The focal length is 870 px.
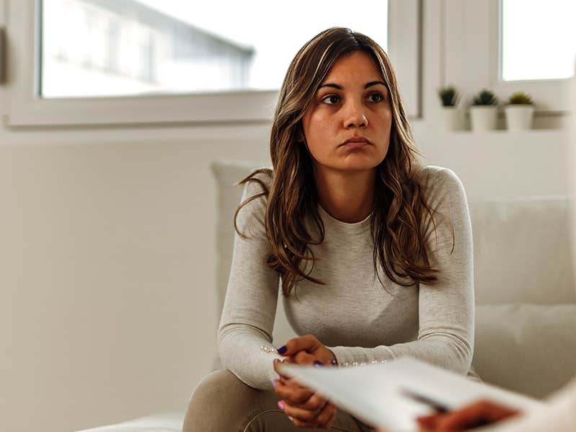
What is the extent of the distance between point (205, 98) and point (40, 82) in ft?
1.83

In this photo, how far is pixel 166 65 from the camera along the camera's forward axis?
2634mm

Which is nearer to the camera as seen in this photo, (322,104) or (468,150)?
(322,104)

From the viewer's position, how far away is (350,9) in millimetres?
2412

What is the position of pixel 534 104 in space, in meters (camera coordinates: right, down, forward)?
(0.62, -0.28, 2.23)

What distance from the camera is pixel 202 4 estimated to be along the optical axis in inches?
102

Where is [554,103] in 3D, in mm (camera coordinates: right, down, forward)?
(669, -283, 2219)

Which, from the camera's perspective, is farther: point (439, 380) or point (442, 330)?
point (442, 330)

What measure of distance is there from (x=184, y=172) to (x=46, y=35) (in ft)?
2.26

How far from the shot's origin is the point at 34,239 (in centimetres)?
258

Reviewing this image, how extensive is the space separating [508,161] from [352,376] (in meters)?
1.39

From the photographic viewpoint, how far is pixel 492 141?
6.94ft

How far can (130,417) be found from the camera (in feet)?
8.15

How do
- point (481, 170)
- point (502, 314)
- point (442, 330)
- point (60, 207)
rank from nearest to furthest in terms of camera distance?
point (442, 330)
point (502, 314)
point (481, 170)
point (60, 207)

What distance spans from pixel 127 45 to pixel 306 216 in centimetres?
126

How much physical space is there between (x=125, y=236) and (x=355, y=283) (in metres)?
1.09

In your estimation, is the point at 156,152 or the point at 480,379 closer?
the point at 480,379

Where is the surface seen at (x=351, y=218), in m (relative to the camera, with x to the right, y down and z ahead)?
(0.12, 0.00, 1.66)

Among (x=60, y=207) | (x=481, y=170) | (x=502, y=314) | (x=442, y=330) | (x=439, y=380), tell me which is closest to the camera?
(x=439, y=380)

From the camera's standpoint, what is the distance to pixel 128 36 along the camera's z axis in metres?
2.67

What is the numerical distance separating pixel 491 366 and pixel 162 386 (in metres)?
1.09

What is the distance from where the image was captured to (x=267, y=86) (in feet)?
8.21

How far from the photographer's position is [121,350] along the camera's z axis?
98.2 inches
